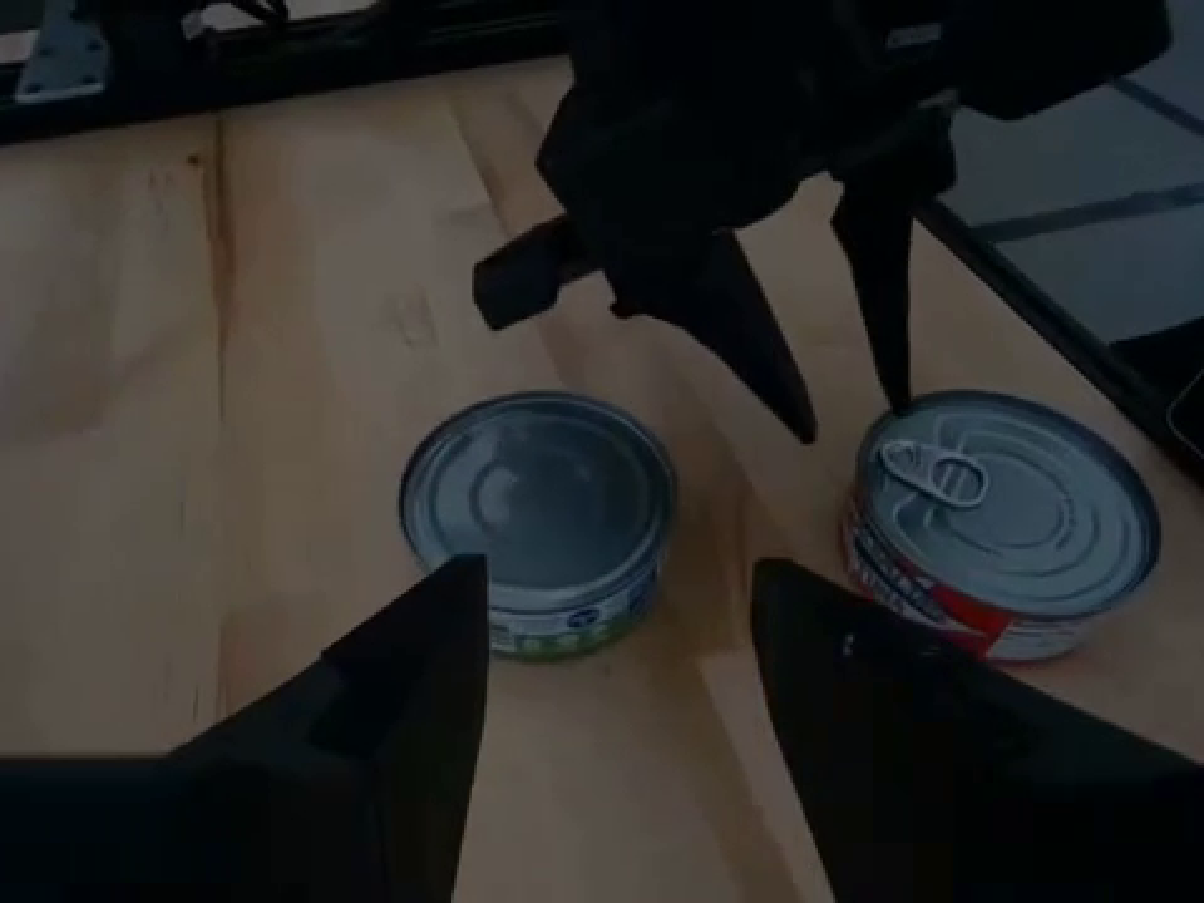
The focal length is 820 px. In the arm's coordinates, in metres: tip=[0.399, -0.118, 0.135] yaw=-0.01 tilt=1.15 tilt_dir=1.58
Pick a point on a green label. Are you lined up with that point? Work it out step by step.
Green label: at (580, 630)
Going straight down, the gripper lands: below the image
Gap right in the image: about -0.009 m
Gap up in the image: about 0.070 m
Image right, in the arm's axes = (cos(yaw), sin(yaw)) = (cos(-0.01), sin(-0.01)) = (1.000, -0.010)
Image up, in the arm's axes = (-sin(yaw), cos(yaw)) = (0.010, 1.000)
Move = gap right * image right + gap up * image up = -0.009 * (1.000, -0.010) + 0.070 * (0.010, 1.000) = (-0.008, 0.070) m
Target = tip + move = (0.399, -0.118) + (-0.008, 0.070) = (0.391, -0.048) m
Length of the move = sqrt((-0.008)^2 + 0.070^2) = 0.070 m
Lined up (within 0.02 m)? 0.070 >= 0.02, so no
